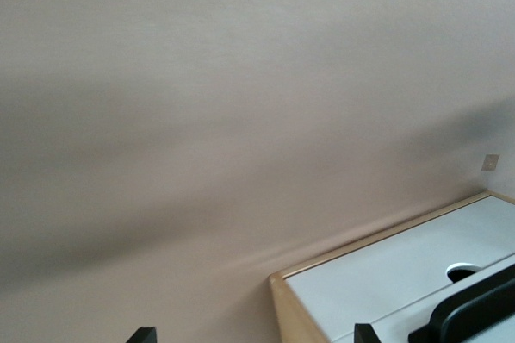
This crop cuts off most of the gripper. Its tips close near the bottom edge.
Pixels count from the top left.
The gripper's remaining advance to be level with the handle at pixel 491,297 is 10.4 centimeters.
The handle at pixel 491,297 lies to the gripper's right.
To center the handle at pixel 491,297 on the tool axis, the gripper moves 18.3 centimeters right and 2.2 centimeters down.
